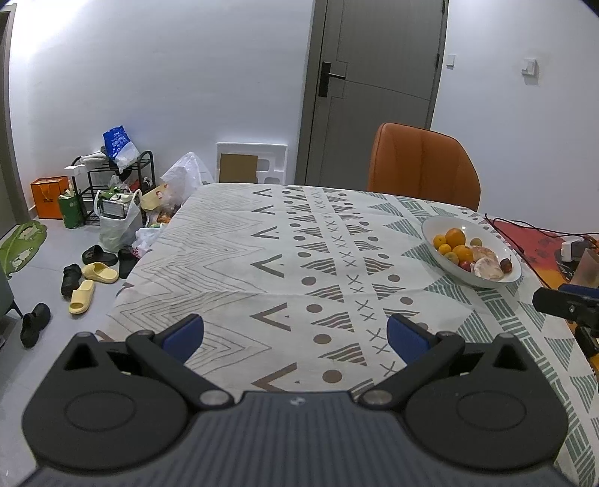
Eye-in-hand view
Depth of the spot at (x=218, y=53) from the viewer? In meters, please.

1.355 meters

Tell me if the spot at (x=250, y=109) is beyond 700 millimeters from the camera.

yes

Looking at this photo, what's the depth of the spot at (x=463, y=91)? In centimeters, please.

125.1 centimeters

